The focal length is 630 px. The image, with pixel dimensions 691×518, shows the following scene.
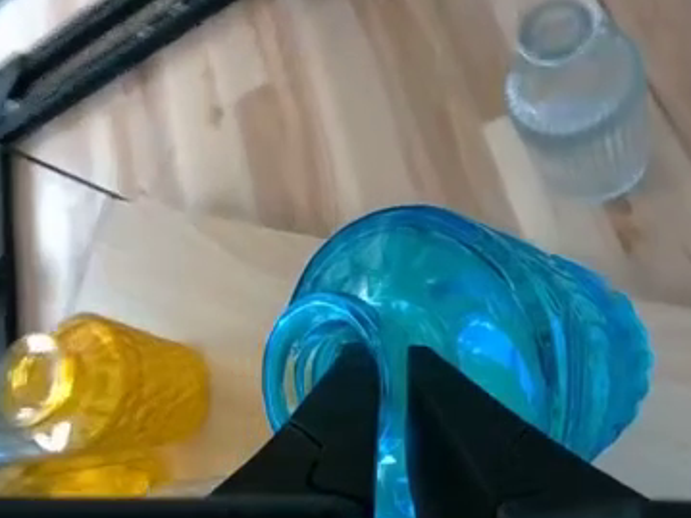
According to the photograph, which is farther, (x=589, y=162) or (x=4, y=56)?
(x=4, y=56)

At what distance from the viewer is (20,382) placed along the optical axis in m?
0.295

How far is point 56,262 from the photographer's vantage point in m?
0.523

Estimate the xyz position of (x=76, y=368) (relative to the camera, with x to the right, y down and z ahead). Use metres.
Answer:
(-0.127, 0.052, 0.290)

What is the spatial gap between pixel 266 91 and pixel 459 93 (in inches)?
5.94

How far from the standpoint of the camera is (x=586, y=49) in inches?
9.27

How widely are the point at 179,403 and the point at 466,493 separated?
0.957ft

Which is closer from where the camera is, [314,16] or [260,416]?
[260,416]

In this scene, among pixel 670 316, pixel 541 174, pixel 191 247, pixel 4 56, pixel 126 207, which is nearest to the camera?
pixel 670 316

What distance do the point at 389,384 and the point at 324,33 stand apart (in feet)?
1.334

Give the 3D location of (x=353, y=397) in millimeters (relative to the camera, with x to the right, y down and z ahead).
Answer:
(1, 18, 82)

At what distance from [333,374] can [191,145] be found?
1.396 ft

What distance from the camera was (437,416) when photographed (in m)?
0.078

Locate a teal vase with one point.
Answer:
[491,349]

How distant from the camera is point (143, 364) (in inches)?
12.38

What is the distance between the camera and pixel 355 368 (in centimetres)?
9.4

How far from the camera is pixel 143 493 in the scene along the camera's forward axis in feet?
1.180

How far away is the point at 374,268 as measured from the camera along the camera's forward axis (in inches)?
4.94
